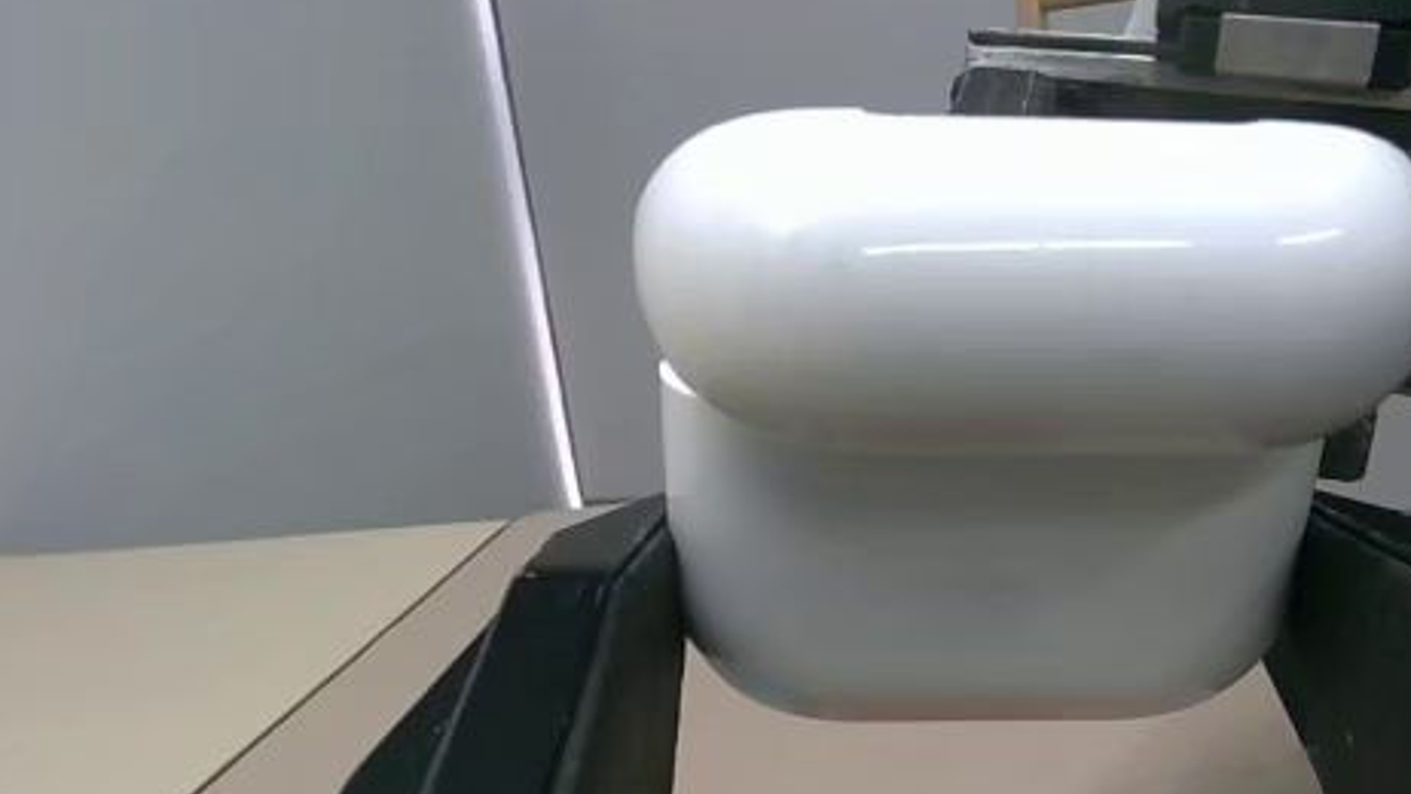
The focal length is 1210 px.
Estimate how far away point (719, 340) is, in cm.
7.4
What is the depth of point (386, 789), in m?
0.064
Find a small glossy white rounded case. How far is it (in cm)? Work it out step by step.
Position in the image: (1012, 377)
Opposite edges: (664, 413), (1360, 413)
Span in the image = 1360 - 664 = 696 px
Actual span: about 4.6 cm
Depth = focal length * actual span / span in the image = 1210 * 4.6 / 696 = 8.0 cm
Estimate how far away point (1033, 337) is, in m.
0.073
